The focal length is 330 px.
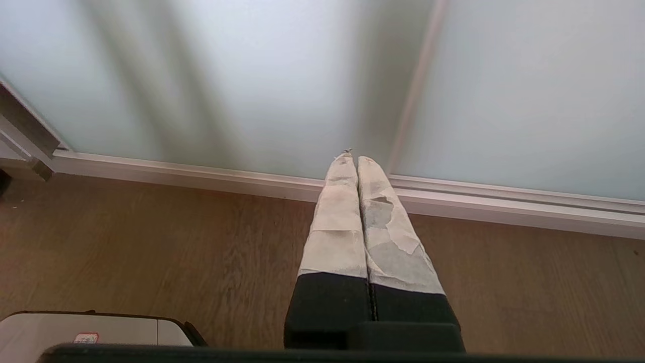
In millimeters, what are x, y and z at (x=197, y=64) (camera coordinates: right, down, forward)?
(-216, -199, 553)

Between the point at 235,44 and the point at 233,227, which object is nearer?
the point at 235,44

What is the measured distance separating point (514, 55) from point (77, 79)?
30.00 inches

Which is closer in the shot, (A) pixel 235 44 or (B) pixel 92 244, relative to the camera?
(A) pixel 235 44

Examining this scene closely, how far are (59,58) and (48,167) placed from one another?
427mm

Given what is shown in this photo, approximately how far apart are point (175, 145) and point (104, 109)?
0.154 m

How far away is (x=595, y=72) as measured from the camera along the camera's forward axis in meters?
0.485

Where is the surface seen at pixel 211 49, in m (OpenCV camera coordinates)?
(-0.182, -0.213, 0.525)

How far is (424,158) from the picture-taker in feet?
2.229

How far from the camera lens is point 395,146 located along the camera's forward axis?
2.166 ft

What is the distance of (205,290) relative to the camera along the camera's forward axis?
2.370ft

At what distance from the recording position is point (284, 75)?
0.550 m

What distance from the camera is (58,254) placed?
759 mm

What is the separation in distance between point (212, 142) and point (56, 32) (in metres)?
0.316

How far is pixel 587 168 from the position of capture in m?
0.660

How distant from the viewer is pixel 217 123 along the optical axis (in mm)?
670

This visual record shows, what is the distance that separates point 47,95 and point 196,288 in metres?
0.505

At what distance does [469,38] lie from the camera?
0.459m

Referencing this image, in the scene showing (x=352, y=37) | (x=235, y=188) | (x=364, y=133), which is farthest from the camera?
(x=235, y=188)

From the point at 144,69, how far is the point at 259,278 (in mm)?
482

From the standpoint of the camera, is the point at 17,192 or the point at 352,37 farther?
the point at 17,192

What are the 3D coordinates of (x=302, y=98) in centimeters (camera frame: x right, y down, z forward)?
(-3.9, -15.0, 58.8)

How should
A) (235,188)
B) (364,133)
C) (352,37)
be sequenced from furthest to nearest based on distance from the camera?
(235,188) > (364,133) > (352,37)
